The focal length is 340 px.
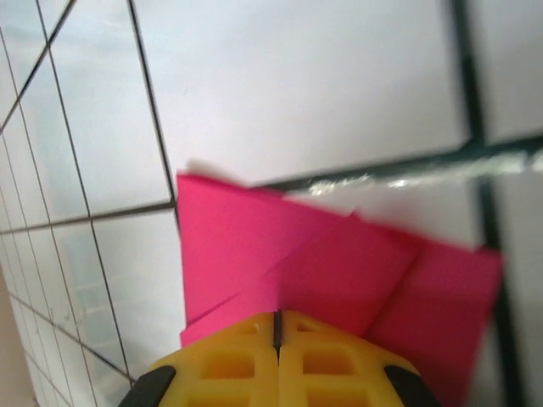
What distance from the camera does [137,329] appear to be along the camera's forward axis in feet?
0.584

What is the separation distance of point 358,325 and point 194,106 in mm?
79

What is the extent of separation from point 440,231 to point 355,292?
2.3cm

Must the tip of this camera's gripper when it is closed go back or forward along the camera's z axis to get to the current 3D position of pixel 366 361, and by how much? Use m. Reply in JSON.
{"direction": "back", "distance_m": 0.029}

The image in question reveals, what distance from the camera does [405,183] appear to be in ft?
0.211

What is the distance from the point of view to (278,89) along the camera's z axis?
3.19 inches

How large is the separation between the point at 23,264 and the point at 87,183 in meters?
0.297

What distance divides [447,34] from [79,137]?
184 mm

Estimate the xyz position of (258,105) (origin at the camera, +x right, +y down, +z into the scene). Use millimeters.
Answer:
(-3, -26, 87)

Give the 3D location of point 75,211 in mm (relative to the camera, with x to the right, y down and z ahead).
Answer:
(-124, 3, 211)

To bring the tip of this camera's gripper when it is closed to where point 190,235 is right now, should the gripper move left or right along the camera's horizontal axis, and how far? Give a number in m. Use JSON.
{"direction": "left", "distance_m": 0.030}

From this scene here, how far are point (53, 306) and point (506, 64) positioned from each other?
0.391 metres

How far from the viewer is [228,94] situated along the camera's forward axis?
9.3 centimetres

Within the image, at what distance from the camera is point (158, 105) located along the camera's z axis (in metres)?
0.119

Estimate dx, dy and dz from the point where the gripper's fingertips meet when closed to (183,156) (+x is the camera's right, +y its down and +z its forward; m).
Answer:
(-0.032, -0.052, 0.022)

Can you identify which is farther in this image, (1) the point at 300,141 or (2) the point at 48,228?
(2) the point at 48,228

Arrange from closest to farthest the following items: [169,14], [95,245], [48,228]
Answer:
[169,14] → [95,245] → [48,228]

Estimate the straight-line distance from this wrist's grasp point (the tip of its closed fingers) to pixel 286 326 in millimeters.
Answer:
15

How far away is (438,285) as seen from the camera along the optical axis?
62 mm

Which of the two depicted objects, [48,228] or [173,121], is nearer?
[173,121]

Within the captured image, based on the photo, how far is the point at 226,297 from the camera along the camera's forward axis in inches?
4.30

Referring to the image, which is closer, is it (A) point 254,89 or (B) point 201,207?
(A) point 254,89

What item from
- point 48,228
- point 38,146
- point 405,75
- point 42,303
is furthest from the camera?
point 42,303

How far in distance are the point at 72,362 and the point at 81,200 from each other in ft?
0.661

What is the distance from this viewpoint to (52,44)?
0.182 metres

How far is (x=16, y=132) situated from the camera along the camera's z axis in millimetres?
285

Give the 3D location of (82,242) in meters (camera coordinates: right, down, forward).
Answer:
(-0.121, 0.023, 0.214)
